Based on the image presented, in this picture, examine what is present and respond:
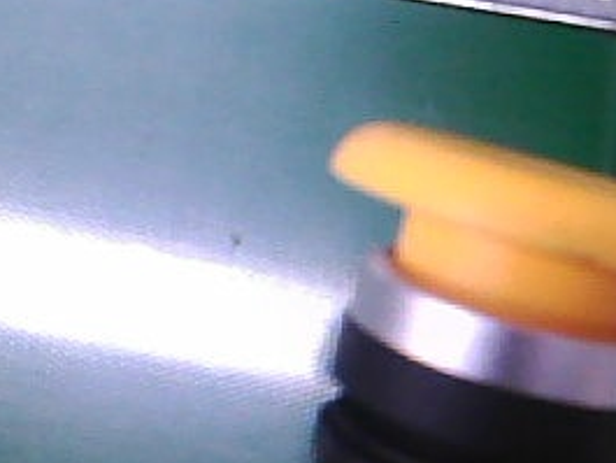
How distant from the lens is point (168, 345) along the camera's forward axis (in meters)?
0.189

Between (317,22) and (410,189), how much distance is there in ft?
0.329

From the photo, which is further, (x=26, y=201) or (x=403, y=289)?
(x=26, y=201)

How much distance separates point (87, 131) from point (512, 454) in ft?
0.389

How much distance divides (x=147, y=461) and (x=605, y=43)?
0.334 ft

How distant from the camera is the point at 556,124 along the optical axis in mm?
187

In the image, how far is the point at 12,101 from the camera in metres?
0.196

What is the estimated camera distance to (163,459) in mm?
187

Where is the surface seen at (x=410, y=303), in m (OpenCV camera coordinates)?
(0.009, 0.006, 0.097)

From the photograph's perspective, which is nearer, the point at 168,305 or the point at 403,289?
the point at 403,289

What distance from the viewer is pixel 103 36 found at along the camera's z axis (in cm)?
19.6

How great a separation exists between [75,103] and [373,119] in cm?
5.0

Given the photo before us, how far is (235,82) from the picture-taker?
0.192 m

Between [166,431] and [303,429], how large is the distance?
0.88 inches

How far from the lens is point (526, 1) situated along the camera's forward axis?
0.621ft

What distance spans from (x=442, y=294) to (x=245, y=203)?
97mm

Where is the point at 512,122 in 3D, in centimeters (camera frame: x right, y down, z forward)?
(3.4, -1.8, 18.7)

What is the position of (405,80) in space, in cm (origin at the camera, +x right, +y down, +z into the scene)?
(1.6, -2.5, 18.9)

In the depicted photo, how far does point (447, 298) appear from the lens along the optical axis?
0.313 ft

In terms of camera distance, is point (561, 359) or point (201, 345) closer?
point (561, 359)

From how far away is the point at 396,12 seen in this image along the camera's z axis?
0.626ft
